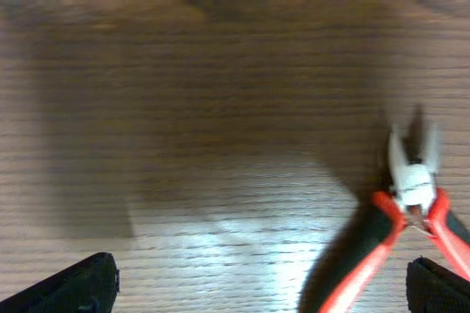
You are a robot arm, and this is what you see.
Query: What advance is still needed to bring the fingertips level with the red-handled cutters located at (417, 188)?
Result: 1.9 cm forward.
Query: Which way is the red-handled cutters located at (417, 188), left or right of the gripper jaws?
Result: I'm going with right.
